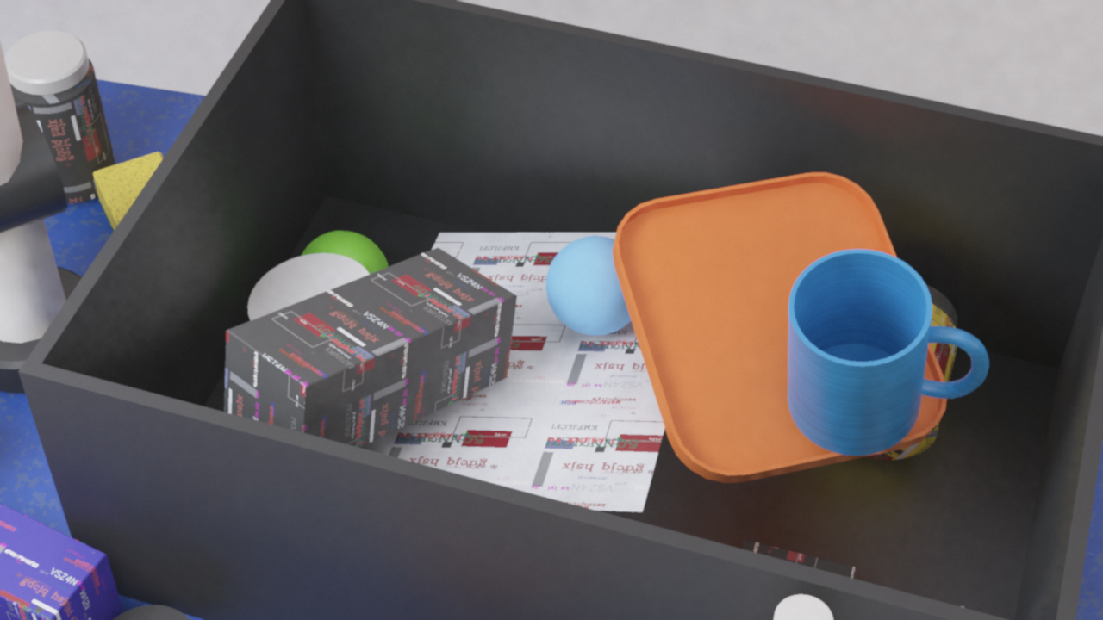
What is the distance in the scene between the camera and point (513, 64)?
129.9 cm

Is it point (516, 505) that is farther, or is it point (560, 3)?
point (560, 3)

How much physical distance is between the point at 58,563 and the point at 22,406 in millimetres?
209

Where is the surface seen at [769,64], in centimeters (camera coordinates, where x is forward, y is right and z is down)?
(268.0, 31.9, -36.0)

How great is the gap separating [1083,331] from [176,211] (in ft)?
1.97

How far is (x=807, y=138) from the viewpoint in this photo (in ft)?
4.14

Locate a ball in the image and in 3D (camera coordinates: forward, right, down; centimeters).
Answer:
[587, 288], at (119.3, 2.3, -1.4)

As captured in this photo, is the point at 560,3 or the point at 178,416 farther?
the point at 560,3

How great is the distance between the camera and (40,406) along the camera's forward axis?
1073mm

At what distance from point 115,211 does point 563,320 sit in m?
0.40

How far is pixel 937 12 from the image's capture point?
9.068 feet

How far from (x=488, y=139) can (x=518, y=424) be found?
0.28 metres

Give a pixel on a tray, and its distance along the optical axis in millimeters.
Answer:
[734, 314], 1187 millimeters

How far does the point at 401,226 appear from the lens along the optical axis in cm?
144.0

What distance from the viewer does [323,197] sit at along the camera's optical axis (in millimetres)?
1458

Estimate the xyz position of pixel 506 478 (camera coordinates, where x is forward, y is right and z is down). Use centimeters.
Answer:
(113.0, -2.8, 10.4)

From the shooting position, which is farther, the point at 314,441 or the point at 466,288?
the point at 466,288

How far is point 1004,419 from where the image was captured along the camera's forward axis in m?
1.31

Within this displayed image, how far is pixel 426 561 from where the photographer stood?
106.4 cm
